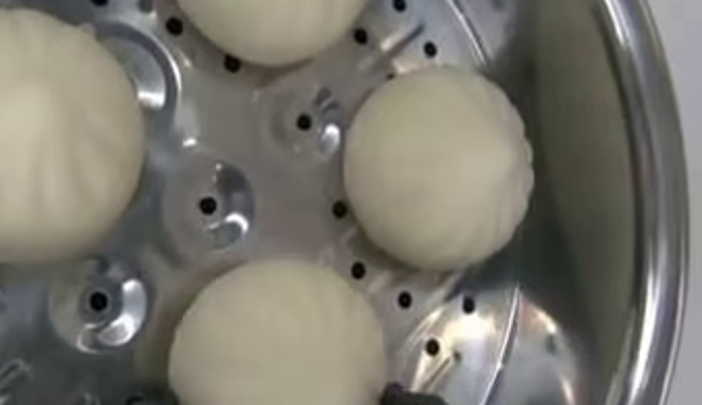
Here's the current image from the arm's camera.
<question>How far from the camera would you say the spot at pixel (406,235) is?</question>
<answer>25.3 cm.</answer>
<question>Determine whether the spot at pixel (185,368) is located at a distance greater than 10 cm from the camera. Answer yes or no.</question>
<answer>Yes.</answer>
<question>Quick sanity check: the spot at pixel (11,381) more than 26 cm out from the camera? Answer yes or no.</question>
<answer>No.</answer>
